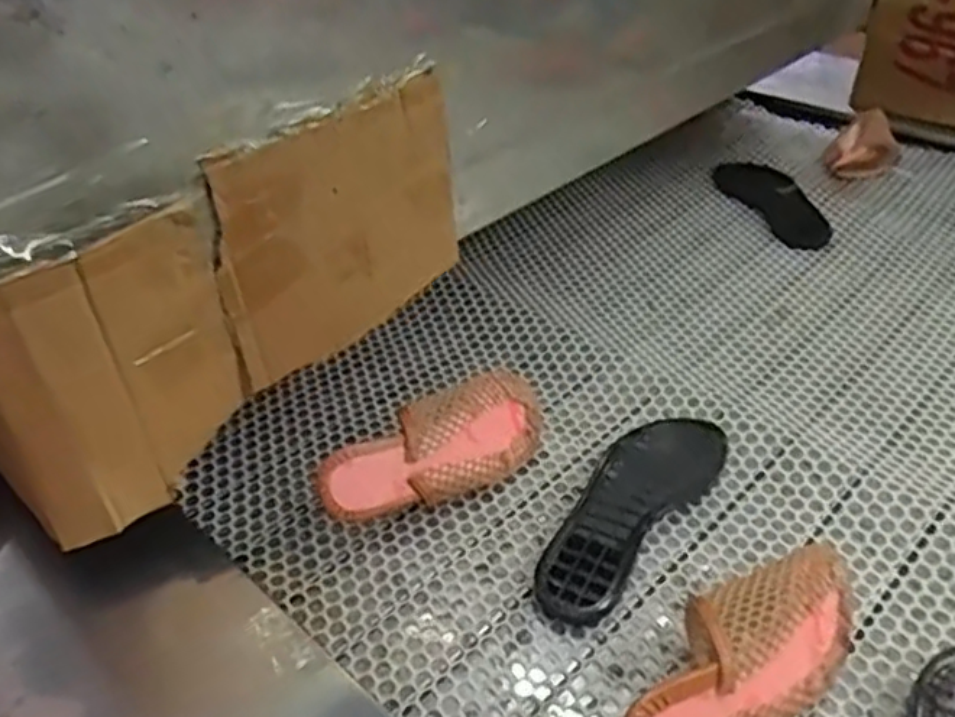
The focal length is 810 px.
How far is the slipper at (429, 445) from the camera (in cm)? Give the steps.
Edge pixels: (319, 497), (539, 407)
True size parallel to the image plane ~ 20.4 cm
Size in the image = sqrt((539 - 319)**2 + (497 - 407)**2) = 238 px
Depth = focal length * true size / size in the image = 810 * 20.4 / 238 = 69.4 cm
